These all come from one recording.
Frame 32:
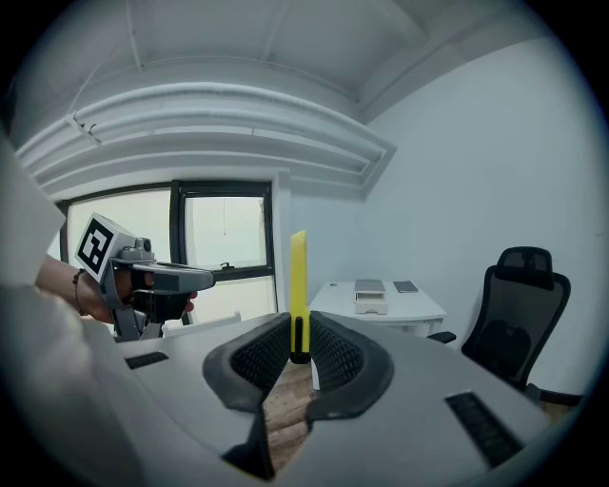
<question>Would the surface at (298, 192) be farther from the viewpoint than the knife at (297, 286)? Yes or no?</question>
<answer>Yes</answer>
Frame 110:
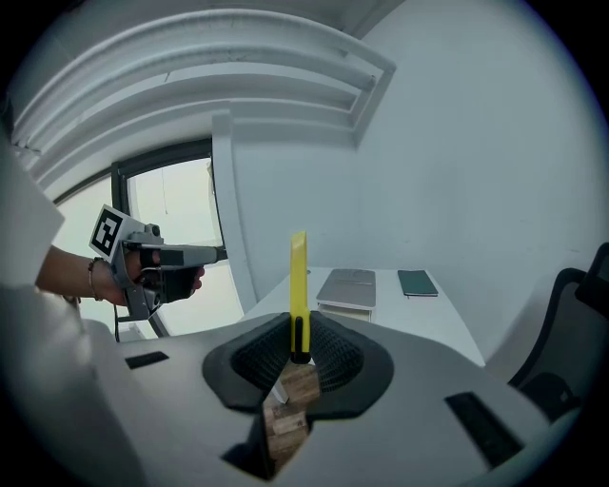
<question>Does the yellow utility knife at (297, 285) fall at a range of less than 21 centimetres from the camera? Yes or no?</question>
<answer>Yes</answer>
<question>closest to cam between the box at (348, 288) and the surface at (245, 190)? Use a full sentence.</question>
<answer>Out of the box at (348, 288) and the surface at (245, 190), closest to the camera is the box at (348, 288).</answer>
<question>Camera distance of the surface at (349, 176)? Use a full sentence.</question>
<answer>The surface at (349, 176) is at a depth of 103.2 centimetres.</answer>
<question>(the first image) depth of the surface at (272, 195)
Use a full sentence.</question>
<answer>The distance between the lens and the surface at (272, 195) is 130.6 centimetres.</answer>
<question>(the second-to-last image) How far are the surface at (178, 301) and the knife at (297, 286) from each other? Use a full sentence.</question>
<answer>From the surface at (178, 301) to the knife at (297, 286) it is 18.8 centimetres.</answer>
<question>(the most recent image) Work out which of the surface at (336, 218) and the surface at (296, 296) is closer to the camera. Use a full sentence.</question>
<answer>Between the surface at (336, 218) and the surface at (296, 296), the lens is nearest to the surface at (296, 296).</answer>
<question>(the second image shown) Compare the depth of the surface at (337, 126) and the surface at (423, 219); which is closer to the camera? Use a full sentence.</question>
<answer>Of the surface at (337, 126) and the surface at (423, 219), nearest the camera position is the surface at (423, 219).</answer>
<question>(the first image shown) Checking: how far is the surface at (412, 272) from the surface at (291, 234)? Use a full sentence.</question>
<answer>The Euclidean distance from the surface at (412, 272) to the surface at (291, 234) measures 112.2 centimetres.</answer>
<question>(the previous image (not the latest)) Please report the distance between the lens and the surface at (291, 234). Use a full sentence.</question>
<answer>The distance between the camera and the surface at (291, 234) comes out to 118.0 centimetres.</answer>
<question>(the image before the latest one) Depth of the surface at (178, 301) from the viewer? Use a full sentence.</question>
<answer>From the look of it, the surface at (178, 301) is 15.7 centimetres from the camera.</answer>
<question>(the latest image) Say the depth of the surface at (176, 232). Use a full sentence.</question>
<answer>The depth of the surface at (176, 232) is 86.6 centimetres.</answer>
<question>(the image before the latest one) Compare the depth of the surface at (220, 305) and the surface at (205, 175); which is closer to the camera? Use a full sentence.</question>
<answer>Between the surface at (220, 305) and the surface at (205, 175), the lens is nearest to the surface at (205, 175).</answer>
